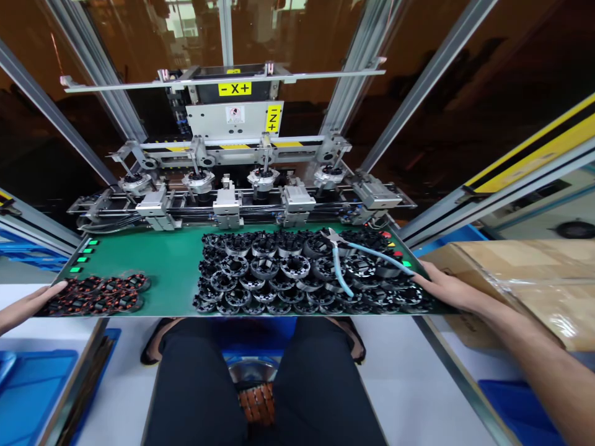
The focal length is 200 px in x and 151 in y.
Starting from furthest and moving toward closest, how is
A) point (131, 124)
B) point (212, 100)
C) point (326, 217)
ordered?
point (131, 124) → point (326, 217) → point (212, 100)

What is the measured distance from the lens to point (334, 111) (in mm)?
1062

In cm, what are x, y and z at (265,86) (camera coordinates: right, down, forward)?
(-8.1, -45.0, 48.9)

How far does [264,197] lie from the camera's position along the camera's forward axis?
2.002 feet

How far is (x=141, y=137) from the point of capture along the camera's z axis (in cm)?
83.7

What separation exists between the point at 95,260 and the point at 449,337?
3.051ft

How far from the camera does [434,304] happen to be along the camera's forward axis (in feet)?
1.632

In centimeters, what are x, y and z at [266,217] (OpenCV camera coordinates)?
(-10.1, -2.4, 62.3)

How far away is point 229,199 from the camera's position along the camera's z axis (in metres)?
0.442

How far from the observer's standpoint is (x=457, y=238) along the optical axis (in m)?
1.379

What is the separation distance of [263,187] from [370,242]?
0.310 m

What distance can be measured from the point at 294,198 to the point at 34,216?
0.690 metres

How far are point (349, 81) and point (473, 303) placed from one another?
110.6 cm

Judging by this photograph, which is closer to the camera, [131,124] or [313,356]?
[313,356]

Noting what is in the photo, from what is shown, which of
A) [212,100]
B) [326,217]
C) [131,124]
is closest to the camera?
[212,100]

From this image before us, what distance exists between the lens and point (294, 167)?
1030 millimetres

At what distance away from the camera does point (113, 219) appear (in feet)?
1.584

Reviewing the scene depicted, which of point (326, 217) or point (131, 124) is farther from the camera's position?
point (131, 124)

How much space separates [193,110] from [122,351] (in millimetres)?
1339

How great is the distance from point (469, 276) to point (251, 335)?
935 mm

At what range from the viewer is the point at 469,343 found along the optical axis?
57.1 cm

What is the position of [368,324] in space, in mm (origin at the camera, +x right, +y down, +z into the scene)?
(291, 610, 1033)
